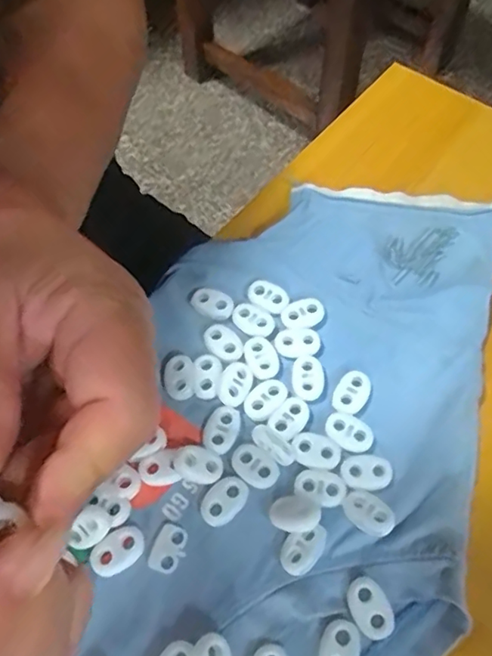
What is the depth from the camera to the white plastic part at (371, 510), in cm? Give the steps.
Edge pixels: (346, 495), (391, 531)
Actual size across the line of sight: about 2.4 cm
Size in pixels = sqrt((391 - 346)^2 + (531 - 495)^2) = 58 px
Focal length: about 540 px
Depth = focal length * actual size / size in pixels = 540 * 2.4 / 58 = 22.3 cm
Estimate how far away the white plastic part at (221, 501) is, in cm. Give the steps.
Edge pixels: (242, 480), (205, 521)
Actual size across the line of sight: about 2.4 cm
Size in pixels = sqrt((242 - 205)^2 + (521 - 480)^2) = 55 px
Depth = focal length * actual size / size in pixels = 540 * 2.4 / 55 = 23.6 cm
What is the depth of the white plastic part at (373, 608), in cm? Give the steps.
Edge pixels: (356, 578), (386, 638)
Actual size across the line of sight: about 2.6 cm
Size in pixels = sqrt((386 - 356)^2 + (638 - 578)^2) = 67 px
Depth = focal length * actual size / size in pixels = 540 * 2.6 / 67 = 21.0 cm
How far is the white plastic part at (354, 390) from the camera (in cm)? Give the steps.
Edge pixels: (362, 372), (340, 412)
Actual size across the line of sight: about 2.1 cm
Size in pixels = sqrt((362 - 340)^2 + (412 - 372)^2) = 46 px
Depth = focal length * actual size / size in pixels = 540 * 2.1 / 46 = 24.7 cm
